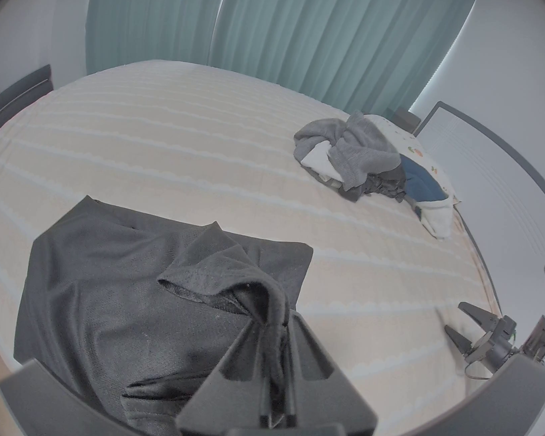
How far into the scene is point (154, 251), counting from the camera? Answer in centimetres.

14.4

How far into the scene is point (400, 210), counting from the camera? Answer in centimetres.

39.0

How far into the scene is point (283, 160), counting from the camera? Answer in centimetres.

34.4

